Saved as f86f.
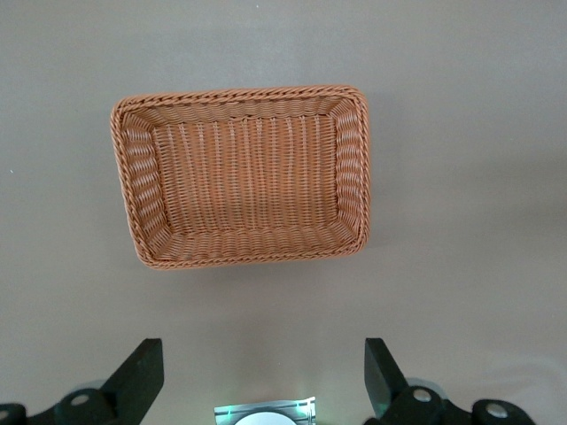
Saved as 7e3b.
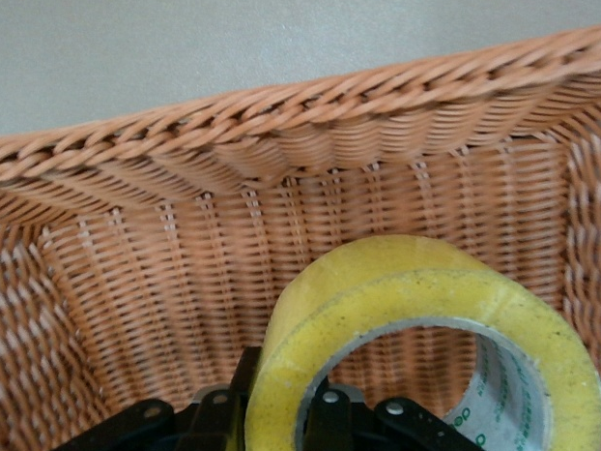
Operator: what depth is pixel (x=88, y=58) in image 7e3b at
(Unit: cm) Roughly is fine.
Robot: About 18 cm.
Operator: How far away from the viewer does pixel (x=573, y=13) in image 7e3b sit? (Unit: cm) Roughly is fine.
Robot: About 17 cm.
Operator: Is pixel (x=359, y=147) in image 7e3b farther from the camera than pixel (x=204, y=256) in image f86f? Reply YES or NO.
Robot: NO.
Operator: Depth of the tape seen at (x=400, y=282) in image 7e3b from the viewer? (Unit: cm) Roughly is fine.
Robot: About 10 cm.
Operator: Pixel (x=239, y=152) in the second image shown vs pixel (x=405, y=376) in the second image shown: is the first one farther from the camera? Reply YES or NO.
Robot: NO.
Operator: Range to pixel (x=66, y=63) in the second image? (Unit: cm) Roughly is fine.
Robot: About 18 cm.
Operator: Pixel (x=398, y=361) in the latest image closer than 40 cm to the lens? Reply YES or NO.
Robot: YES.
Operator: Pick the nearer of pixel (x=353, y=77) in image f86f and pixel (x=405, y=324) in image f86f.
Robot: Pixel (x=353, y=77) in image f86f.
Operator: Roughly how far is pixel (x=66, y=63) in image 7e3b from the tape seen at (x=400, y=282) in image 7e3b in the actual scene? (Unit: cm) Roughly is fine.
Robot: About 18 cm.
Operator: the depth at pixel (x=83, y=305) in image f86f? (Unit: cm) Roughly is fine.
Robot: About 57 cm.
